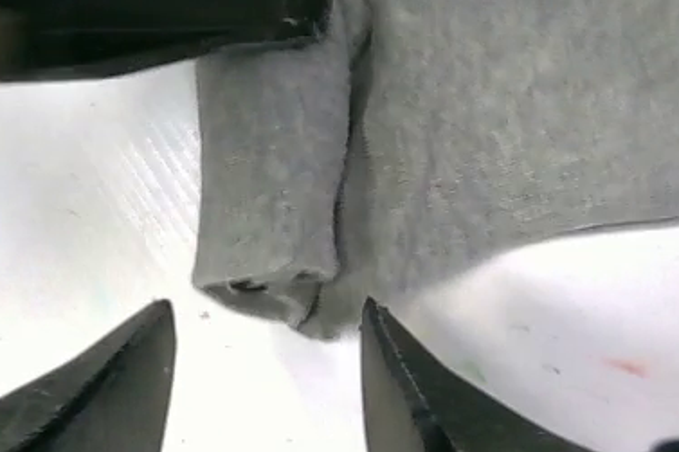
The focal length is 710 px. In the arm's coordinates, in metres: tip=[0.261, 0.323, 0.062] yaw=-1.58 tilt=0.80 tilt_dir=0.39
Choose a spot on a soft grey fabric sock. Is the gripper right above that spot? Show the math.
Soft grey fabric sock: pixel (625, 53)
Spot straight below the gripper: (336, 277)
Offset right in the picture ≈ 0.068 m
Offset up in the picture ≈ 0.058 m
Picture right, in the arm's axes = (cos(yaw), sin(yaw)) = (cos(-1.58), sin(-1.58)) = (-0.009, -1.000)
Picture up, in the arm's axes = (-sin(yaw), cos(yaw)) = (1.000, -0.009)
Move = offset right × picture right + offset up × picture up = 0.068 × (-0.009, -1.000) + 0.058 × (1.000, -0.009) = (0.057, -0.069) m
Target = tip + move = (0.261, 0.323) + (0.057, -0.069) = (0.318, 0.254) m
Distance to move = √(0.057² + (-0.069)²) = 0.089 m
Lined up (within 0.02 m)? 0.089 ≥ 0.02, so no
